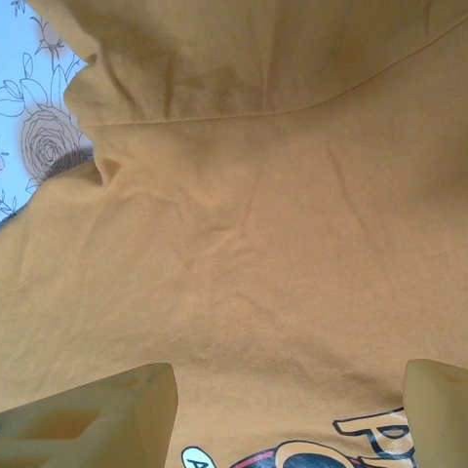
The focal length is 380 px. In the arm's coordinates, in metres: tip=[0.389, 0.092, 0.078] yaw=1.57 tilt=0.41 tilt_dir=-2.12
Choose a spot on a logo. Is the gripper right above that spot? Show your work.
Logo: at (361, 449)
Where the gripper would land: (343, 288)
Gap right in the image ≈ 0.010 m
Gap up in the image ≈ -0.076 m
Image right, in the arm's axes = (cos(yaw), sin(yaw)) = (cos(1.57), sin(1.57)) = (0.001, 1.000)
Image up, in the arm's axes = (-sin(yaw), cos(yaw)) = (-1.000, 0.001)
Move = gap right · image right + gap up · image up = 0.010 · (0.001, 1.000) + (-0.076) · (-1.000, 0.001) = (0.076, 0.010) m
Target = tip + move = (0.389, 0.092) + (0.076, 0.010) = (0.465, 0.102) m
Distance to move = √(0.076² + 0.010²) = 0.077 m
Lined up (within 0.02 m)? 0.077 ≥ 0.02, so no
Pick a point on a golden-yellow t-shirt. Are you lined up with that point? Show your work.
Golden-yellow t-shirt: at (312, 215)
Where the gripper would land: (343, 288)
Gap right in the image ≈ -0.012 m
Gap up in the image ≈ 0.029 m
Image right, in the arm's axes = (cos(yaw), sin(yaw)) = (cos(1.57), sin(1.57)) = (0.001, 1.000)
Image up, in the arm's axes = (-sin(yaw), cos(yaw)) = (-1.000, 0.001)
Move = gap right · image right + gap up · image up = -0.012 · (0.001, 1.000) + 0.029 · (-1.000, 0.001) = (-0.029, -0.012) m
Target = tip + move = (0.389, 0.092) + (-0.029, -0.012) = (0.360, 0.080) m
Distance to move = √((-0.029)² + (-0.012)²) = 0.031 m
Lined up (within 0.02 m)? 0.031 ≥ 0.02, so no
